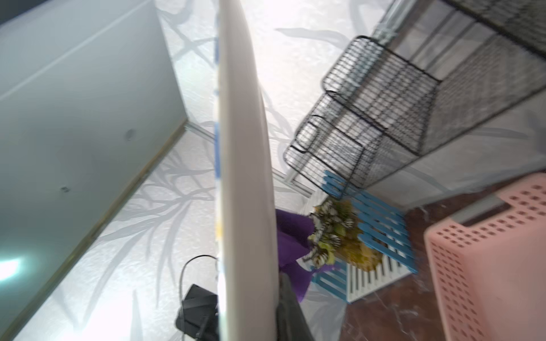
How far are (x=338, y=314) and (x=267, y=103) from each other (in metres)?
0.792

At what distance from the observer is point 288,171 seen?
0.863 m

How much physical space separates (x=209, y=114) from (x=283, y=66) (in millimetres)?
429

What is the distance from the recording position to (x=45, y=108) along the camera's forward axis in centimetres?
127.4

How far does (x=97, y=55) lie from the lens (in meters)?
1.410

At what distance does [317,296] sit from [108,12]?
6.928 ft

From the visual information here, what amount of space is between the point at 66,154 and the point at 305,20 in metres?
2.026

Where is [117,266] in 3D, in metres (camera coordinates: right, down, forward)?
(-0.548, 0.325, 0.703)

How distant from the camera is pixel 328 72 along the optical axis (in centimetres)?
45.7

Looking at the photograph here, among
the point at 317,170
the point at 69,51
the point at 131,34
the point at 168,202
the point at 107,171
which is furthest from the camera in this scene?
the point at 107,171

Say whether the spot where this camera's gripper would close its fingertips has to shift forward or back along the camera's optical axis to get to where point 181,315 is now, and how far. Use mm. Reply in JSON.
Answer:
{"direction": "forward", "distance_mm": 270}

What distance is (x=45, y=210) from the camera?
5.175 ft

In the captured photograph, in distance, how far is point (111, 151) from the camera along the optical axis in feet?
6.220

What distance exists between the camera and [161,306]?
0.683m

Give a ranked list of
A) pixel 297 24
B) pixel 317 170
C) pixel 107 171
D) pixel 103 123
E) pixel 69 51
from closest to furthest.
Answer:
pixel 297 24, pixel 317 170, pixel 69 51, pixel 103 123, pixel 107 171

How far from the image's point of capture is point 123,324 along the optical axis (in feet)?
2.123

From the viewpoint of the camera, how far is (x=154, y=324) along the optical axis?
2.172 feet

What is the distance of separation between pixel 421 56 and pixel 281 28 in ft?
0.921

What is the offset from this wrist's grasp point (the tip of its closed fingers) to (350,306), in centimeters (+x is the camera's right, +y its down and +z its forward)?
(29.3, 39.5, 58.7)

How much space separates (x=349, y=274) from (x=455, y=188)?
0.440m

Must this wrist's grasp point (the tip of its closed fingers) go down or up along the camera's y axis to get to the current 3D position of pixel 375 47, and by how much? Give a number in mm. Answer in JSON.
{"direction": "up", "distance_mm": 256}

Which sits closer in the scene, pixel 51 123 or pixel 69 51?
pixel 69 51

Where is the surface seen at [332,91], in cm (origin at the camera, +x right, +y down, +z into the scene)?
(15.0, -17.1, 43.5)

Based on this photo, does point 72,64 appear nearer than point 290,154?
No

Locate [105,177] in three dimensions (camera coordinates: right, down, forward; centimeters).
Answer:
(-166.8, 5.1, 198.2)

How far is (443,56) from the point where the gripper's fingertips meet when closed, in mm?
450

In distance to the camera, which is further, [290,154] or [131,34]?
[131,34]
